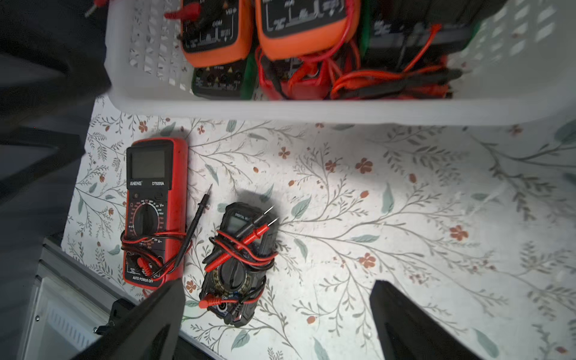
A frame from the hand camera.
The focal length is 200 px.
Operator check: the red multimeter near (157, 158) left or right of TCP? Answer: That's left.
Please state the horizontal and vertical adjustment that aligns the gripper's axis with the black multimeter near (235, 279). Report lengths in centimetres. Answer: It's 5.2 centimetres to the left and 11.3 centimetres down.
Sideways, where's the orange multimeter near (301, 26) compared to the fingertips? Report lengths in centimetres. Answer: Just about 1.5 centimetres to the right.
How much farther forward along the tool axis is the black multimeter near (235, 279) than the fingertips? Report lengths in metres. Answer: Around 0.094 metres to go.
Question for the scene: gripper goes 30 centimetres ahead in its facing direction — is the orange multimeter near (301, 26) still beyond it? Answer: No.
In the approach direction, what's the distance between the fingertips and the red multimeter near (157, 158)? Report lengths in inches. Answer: Approx. 7.5 inches.
